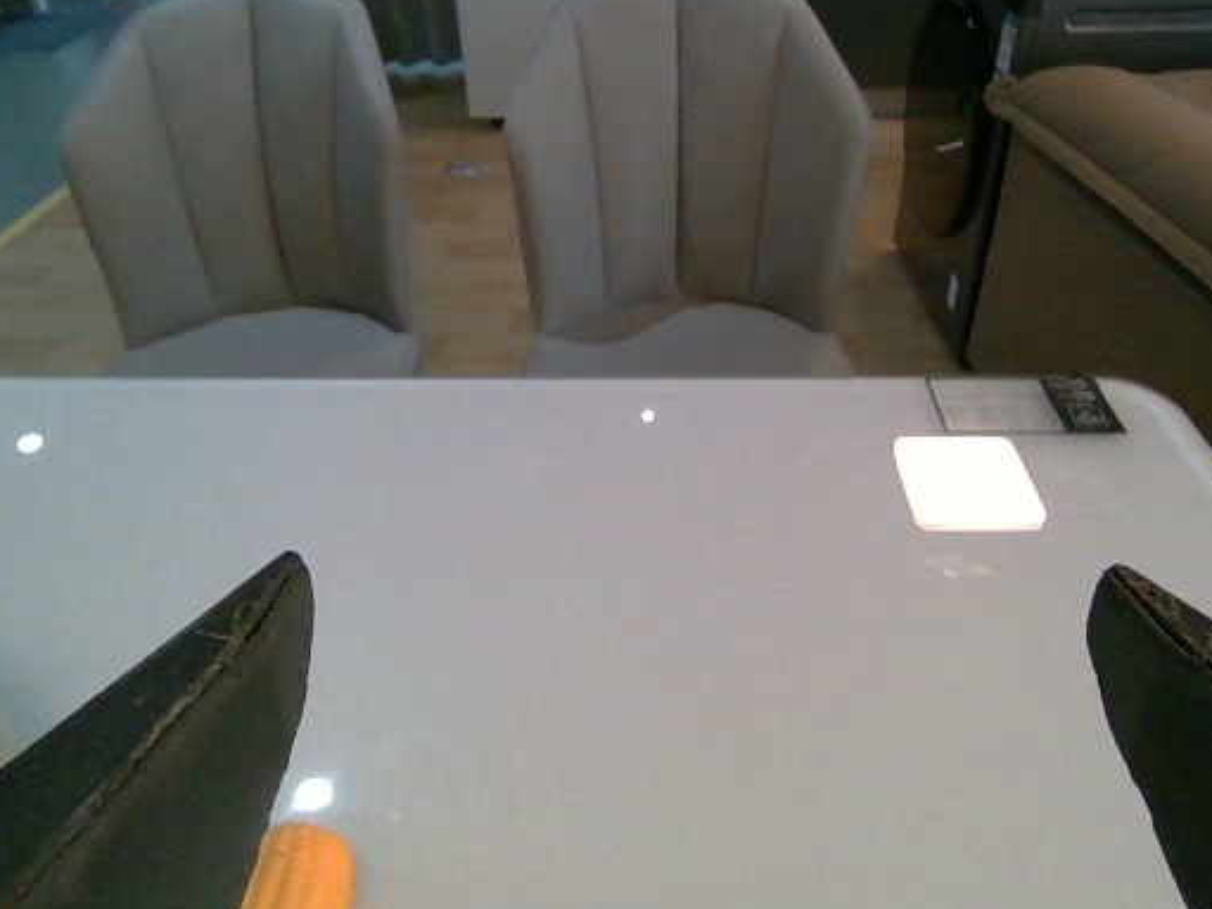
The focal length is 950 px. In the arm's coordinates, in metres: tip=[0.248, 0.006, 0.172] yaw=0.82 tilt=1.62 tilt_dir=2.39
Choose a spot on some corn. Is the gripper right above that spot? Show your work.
Corn: at (297, 898)
Going straight down, the gripper lands: below the picture
Gap right in the picture ≈ -0.145 m
Gap up in the picture ≈ 0.156 m
Picture right, in the arm's axes = (cos(yaw), sin(yaw)) = (cos(0.82), sin(0.82)) = (0.682, 0.731)
Picture up, in the arm's axes = (-sin(yaw), cos(yaw)) = (-0.731, 0.682)
Move = gap right × picture right + gap up × picture up = -0.145 × (0.682, 0.731) + 0.156 × (-0.731, 0.682) = (-0.213, 0.000) m
Target = tip + move = (0.248, 0.006) + (-0.213, 0.000) = (0.035, 0.006) m
Length of the move = √((-0.213)² + 0.000²) = 0.213 m
Lined up (within 0.02 m)? 0.213 ≥ 0.02, so no
